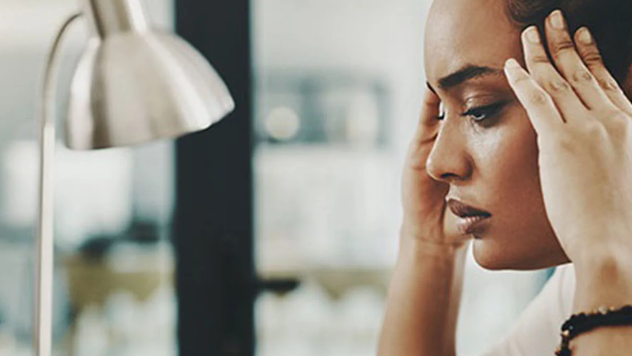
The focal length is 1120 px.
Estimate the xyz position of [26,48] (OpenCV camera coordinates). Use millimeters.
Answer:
(-568, -253, 2173)

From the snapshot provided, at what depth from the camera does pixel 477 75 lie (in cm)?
118

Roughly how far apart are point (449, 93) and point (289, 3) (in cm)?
105

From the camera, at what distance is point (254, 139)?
7.22 ft

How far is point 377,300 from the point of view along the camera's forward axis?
226 cm

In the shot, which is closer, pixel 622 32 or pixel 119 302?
pixel 622 32

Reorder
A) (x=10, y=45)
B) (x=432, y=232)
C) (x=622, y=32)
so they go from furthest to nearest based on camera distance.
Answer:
1. (x=10, y=45)
2. (x=432, y=232)
3. (x=622, y=32)

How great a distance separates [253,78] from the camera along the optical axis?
2190mm

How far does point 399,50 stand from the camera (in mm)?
2185

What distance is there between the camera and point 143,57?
1.22 metres

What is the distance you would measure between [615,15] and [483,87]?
151mm

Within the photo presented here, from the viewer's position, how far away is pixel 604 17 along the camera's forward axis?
1144 mm

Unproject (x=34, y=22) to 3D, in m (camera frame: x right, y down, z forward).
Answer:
(-0.55, -0.31, 2.17)

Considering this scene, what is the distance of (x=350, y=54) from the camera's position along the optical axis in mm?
2183

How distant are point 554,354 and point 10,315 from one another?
47.1 inches

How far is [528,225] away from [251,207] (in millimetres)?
1055

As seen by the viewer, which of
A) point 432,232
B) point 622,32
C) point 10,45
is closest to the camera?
point 622,32

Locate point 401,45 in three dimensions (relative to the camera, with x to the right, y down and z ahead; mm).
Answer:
(168, -260, 2189)

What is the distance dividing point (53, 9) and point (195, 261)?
0.57m

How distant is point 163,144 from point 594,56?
1.22 metres

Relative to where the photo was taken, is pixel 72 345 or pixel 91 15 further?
pixel 72 345

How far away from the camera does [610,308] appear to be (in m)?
1.01

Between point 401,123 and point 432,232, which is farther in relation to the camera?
point 401,123
